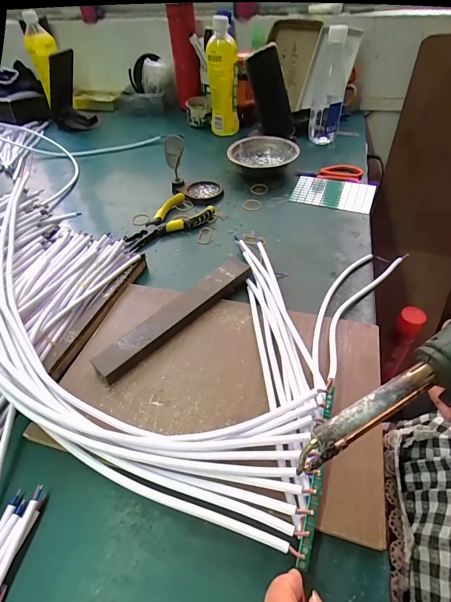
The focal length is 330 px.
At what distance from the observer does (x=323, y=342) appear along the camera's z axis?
1.105 feet

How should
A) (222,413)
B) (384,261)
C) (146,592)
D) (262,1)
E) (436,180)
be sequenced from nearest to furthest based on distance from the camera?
(146,592), (222,413), (384,261), (262,1), (436,180)

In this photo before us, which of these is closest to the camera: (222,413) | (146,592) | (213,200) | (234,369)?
(146,592)

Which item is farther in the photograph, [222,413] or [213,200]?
[213,200]

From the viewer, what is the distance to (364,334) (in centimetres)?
34.8

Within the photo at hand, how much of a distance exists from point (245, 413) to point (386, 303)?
0.813 meters

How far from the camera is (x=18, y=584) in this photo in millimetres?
226

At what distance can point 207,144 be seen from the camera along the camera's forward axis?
0.696 m

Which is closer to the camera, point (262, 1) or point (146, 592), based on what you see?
point (146, 592)

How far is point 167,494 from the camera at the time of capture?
9.34 inches

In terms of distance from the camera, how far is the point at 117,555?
0.768 ft

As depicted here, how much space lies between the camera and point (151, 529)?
0.802 ft

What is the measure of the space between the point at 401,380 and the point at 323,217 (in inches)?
13.69

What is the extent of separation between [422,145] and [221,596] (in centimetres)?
81.8

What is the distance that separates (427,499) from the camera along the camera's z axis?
0.286 m

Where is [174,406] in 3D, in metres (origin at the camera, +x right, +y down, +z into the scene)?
(-0.047, 0.097, 0.302)

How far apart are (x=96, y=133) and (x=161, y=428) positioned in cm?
77.1

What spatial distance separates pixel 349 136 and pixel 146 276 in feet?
1.551

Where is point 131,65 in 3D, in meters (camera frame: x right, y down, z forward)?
(-0.237, -0.592, 0.824)

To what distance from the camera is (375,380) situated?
32.1 cm

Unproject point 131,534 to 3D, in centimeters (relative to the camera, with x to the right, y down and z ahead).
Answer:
(-6.9, 17.3, 24.3)

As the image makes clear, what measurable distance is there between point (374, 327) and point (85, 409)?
29.6cm
